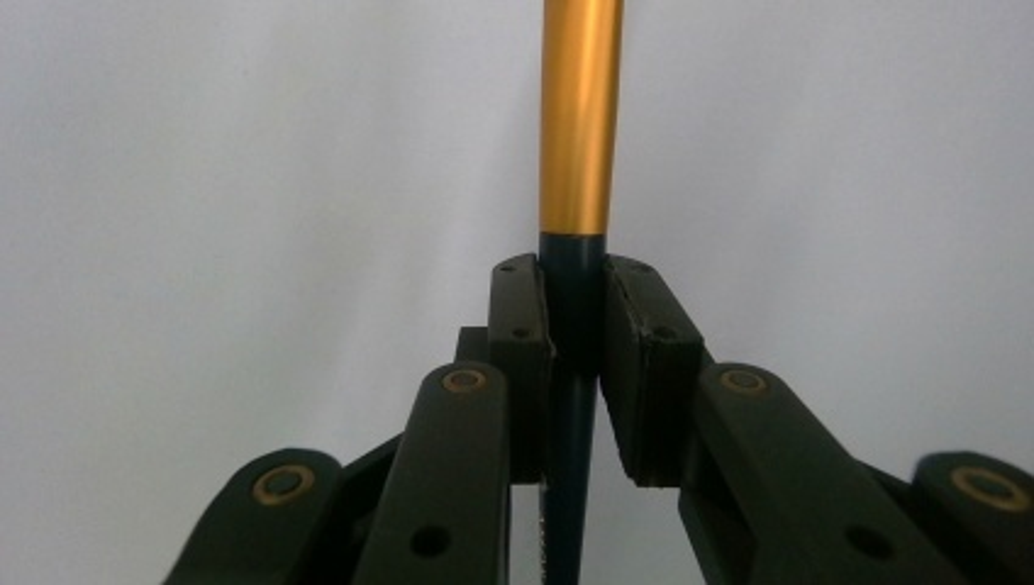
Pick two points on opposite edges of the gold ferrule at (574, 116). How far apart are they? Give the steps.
Real span ≈ 1.2 cm
Opposite edges: (542, 115), (615, 118)
Apparent span = √((615 - 542)² + (118 - 115)²) = 73 px
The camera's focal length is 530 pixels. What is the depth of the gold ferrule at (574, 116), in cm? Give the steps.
Distance = focal length · real span / apparent span = 530 · 1.2 / 73 = 8.7 cm
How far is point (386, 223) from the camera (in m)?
0.163
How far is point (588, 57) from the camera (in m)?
0.080
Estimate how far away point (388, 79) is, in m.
0.159
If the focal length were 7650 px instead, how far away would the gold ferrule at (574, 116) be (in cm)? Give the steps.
Distance = focal length · real span / apparent span = 7650 · 1.2 / 73 = 125.8 cm
